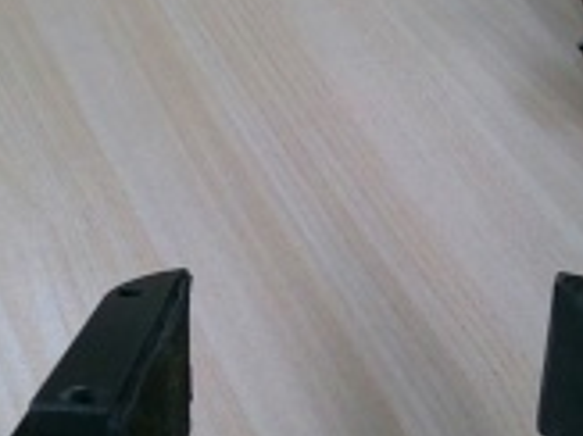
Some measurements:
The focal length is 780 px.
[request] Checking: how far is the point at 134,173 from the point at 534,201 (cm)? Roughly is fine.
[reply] 10 cm
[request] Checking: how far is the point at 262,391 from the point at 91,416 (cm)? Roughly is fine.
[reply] 10 cm
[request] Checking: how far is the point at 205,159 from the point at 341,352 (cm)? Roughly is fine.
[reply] 6 cm
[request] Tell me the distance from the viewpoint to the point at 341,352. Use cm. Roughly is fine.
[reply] 17 cm
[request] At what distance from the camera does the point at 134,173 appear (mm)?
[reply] 199 mm
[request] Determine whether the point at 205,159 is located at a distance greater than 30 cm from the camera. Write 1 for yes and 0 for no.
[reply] 0
